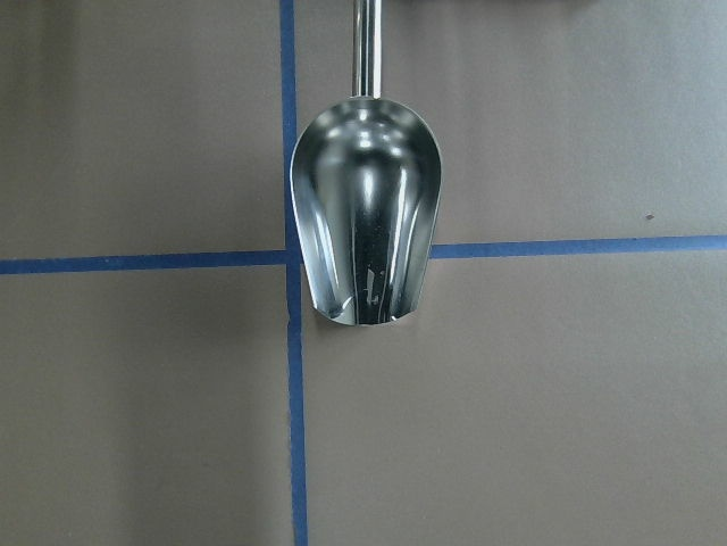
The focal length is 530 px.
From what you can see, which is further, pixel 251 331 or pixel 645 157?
pixel 645 157

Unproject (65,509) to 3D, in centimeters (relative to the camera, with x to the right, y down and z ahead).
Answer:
(-20.0, 15.8, 34.9)

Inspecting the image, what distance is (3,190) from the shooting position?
0.362m

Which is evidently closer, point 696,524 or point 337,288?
point 337,288

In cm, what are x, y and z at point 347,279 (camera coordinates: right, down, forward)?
(-1.2, 0.5, 34.5)

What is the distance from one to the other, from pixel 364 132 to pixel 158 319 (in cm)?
18.8

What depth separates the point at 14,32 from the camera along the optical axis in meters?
0.370

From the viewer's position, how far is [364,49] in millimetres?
334

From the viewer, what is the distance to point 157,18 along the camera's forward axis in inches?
14.83

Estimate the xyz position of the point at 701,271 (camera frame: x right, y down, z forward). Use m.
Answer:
(0.247, 0.000, 0.384)

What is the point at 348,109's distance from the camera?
330 millimetres

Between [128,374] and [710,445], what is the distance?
41.2cm

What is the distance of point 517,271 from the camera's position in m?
0.377

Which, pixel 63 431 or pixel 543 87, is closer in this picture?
pixel 63 431

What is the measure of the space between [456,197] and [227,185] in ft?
0.534

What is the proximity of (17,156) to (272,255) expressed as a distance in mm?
189

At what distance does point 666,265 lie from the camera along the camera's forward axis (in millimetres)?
383

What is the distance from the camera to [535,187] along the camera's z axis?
1.252 feet

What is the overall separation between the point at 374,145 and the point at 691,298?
0.258m

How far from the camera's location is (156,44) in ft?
1.231

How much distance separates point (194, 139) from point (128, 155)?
1.84 inches
